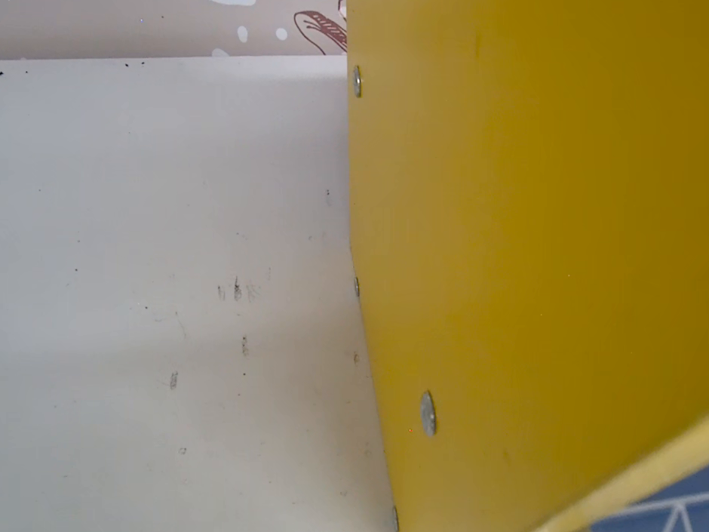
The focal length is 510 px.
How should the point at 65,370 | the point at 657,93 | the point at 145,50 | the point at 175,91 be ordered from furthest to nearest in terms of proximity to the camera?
the point at 145,50 > the point at 175,91 > the point at 65,370 > the point at 657,93

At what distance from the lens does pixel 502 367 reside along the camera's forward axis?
0.076 m

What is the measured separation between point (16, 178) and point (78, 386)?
0.157 metres

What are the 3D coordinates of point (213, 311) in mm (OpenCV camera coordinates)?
(-80, 26, 310)

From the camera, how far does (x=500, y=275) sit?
2.92 inches

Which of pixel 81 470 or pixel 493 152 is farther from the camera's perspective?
pixel 81 470

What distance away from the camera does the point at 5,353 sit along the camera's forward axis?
297mm

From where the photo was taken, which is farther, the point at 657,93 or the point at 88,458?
the point at 88,458

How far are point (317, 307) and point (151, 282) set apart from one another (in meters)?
0.100

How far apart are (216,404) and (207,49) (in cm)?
29.9

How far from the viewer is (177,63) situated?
0.437 metres

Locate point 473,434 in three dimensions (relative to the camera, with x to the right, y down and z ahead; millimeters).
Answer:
(23, 30, 94)

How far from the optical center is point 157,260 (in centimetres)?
33.1

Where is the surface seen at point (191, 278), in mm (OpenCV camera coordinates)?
(-96, 8, 323)

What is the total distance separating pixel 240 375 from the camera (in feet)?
0.942

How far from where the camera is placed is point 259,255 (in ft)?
1.092

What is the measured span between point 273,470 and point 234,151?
21.7 cm

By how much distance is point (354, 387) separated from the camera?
282 mm

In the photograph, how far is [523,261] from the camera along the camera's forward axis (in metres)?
0.066

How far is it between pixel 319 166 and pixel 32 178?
0.186 meters

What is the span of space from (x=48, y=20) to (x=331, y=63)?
0.212 m

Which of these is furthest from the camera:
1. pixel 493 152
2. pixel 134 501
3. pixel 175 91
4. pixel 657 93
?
pixel 175 91

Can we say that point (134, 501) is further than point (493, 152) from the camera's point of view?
Yes
